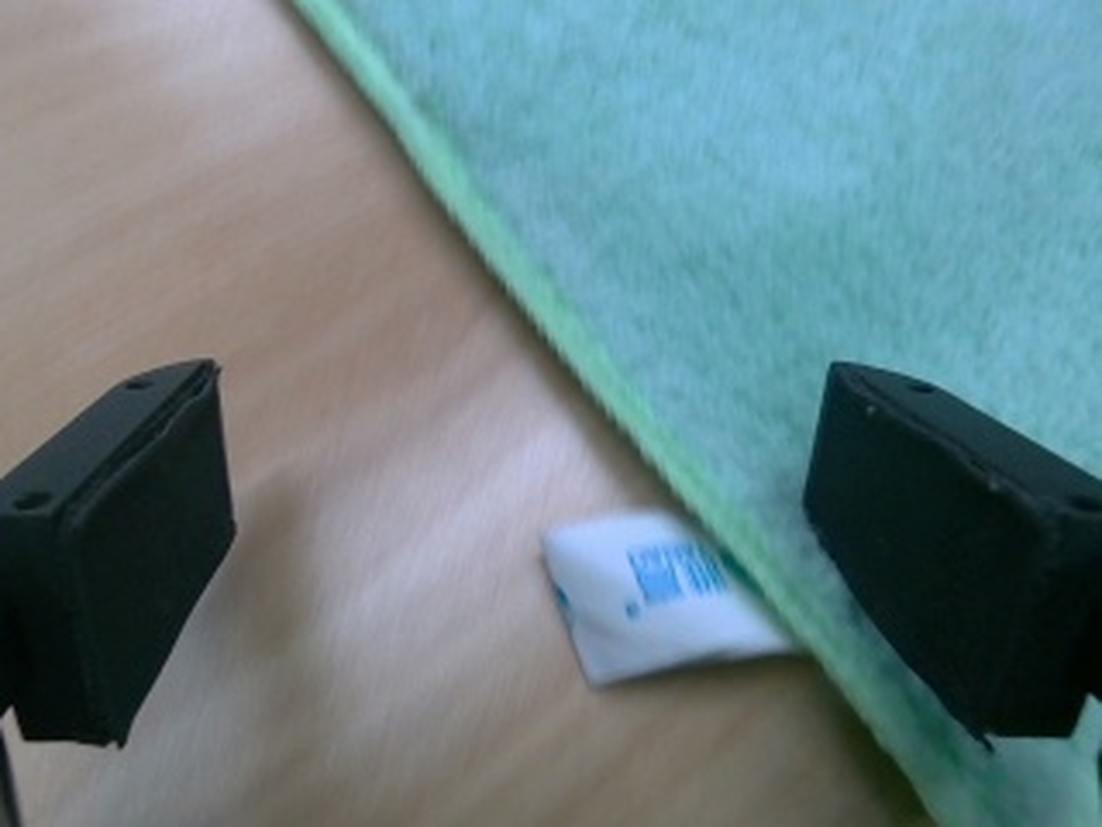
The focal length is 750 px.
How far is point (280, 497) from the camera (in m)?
0.112
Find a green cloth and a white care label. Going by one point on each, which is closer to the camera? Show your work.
Green cloth: at (762, 187), depth ~ 11.4 cm
White care label: at (662, 611), depth ~ 9.2 cm
Compare the depths: 9.2 < 11.4
Closer to the camera: white care label
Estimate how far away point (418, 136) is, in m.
0.134
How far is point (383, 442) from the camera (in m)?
0.115
